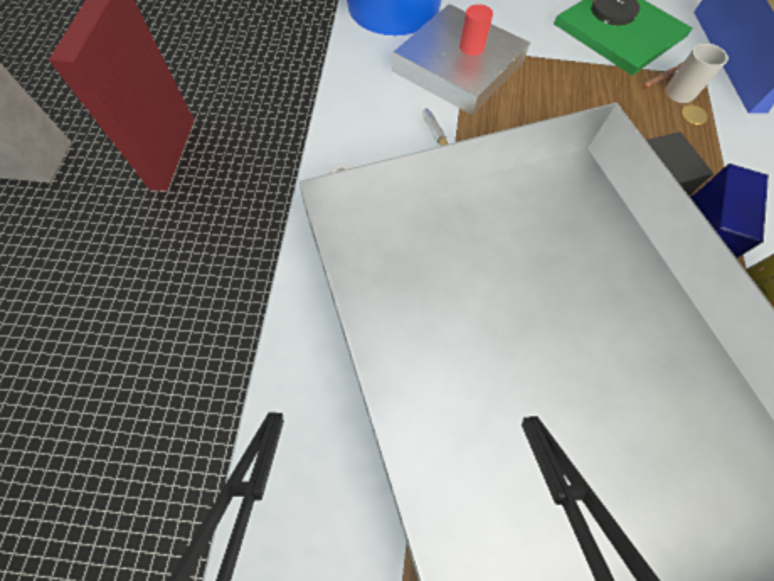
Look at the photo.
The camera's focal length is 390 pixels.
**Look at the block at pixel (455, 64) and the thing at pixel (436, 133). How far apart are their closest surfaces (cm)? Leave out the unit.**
2.6

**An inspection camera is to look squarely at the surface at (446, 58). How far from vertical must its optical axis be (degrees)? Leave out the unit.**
0

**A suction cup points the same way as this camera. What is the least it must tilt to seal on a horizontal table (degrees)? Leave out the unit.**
26

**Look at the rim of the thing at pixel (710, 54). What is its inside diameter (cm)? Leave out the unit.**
2.8

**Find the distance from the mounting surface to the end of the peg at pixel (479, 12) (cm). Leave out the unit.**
3.1

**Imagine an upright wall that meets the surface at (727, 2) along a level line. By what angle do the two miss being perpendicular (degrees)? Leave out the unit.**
90

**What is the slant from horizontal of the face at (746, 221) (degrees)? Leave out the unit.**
0

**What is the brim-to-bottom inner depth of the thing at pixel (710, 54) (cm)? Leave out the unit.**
3.6

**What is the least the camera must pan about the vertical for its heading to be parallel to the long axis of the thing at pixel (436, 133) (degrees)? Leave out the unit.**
25

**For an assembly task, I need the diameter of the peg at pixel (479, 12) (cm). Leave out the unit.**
2.5

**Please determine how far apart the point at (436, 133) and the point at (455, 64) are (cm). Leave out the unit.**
8.0

